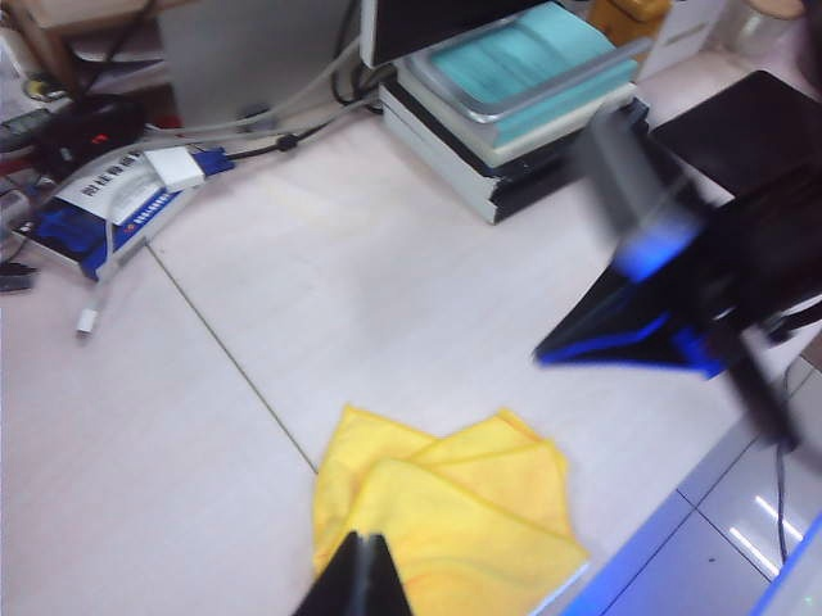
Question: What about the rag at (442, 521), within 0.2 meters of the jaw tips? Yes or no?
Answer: no

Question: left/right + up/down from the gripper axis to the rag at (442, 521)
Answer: 0.023 meters to the right, 0.292 meters down

